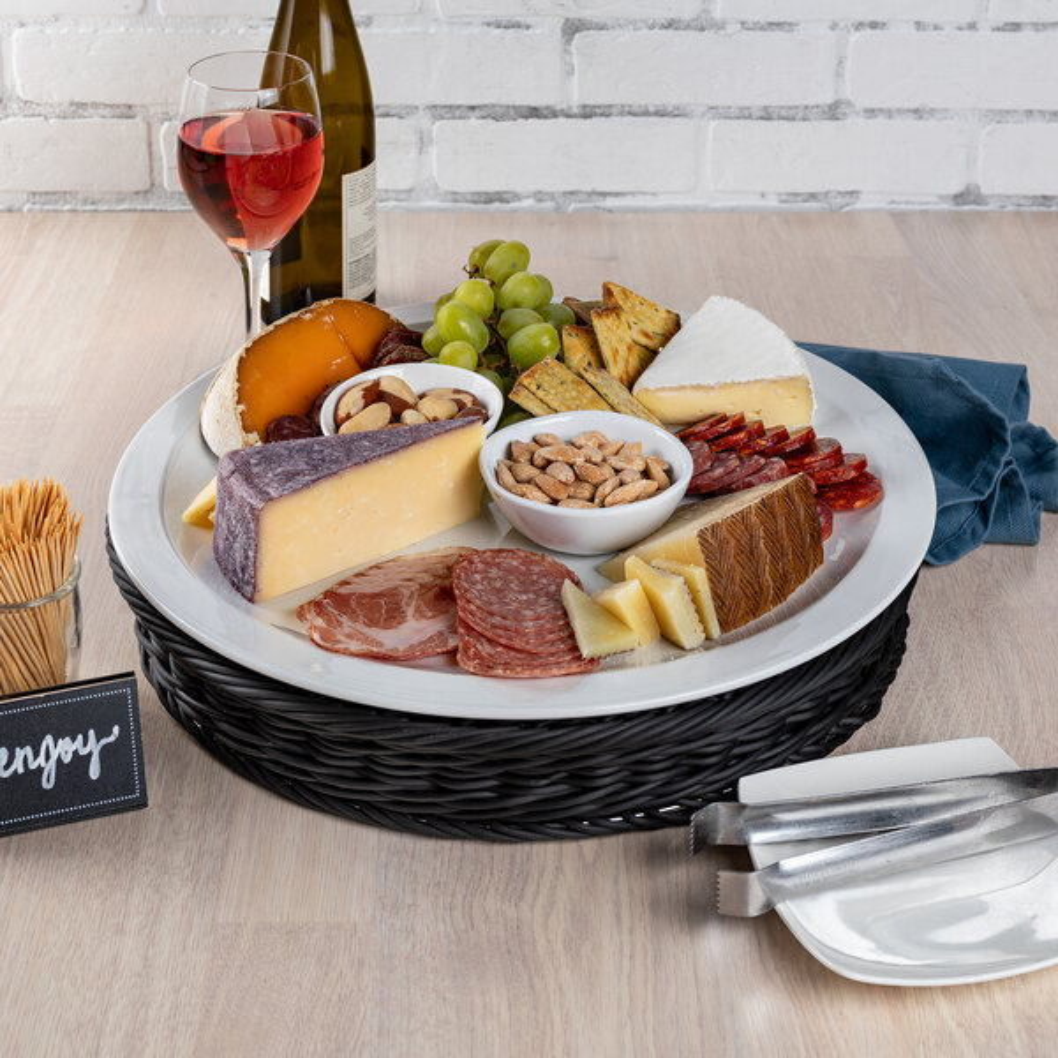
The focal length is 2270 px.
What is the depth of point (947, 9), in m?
1.748
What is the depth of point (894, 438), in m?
1.308
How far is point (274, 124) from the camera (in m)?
1.267
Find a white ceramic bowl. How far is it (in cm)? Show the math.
Pixel: (598, 519)
Endpoints: (487, 485), (688, 484)
Span in pixels = √((688 − 487)² + (485 − 484)²) = 201 px
True span ≈ 10.5 cm
Depth = focal length × true span ÷ span in pixels = 2270 × 10.5 ÷ 201 = 118.6 cm
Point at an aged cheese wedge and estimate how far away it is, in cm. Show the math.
Pixel: (341, 501)
Endpoints: (214, 540), (475, 459)
Span in pixels = √((475 − 214)² + (540 − 459)²) = 273 px
True span ≈ 14.0 cm
Depth = focal length × true span ÷ span in pixels = 2270 × 14.0 ÷ 273 = 116.4 cm
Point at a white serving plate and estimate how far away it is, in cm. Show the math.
Pixel: (461, 693)
Endpoints: (136, 581), (912, 573)
Span in pixels = √((912 − 136)² + (581 − 573)²) = 776 px
True span ≈ 39.0 cm
Depth = focal length × true span ÷ span in pixels = 2270 × 39.0 ÷ 776 = 114.1 cm
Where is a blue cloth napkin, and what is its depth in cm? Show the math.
Pixel: (967, 443)
Endpoints: (873, 350), (1039, 538)
Span in pixels = √((1039 − 873)² + (538 − 350)²) = 251 px
True span ≈ 15.2 cm
Depth = focal length × true span ÷ span in pixels = 2270 × 15.2 ÷ 251 = 137.5 cm
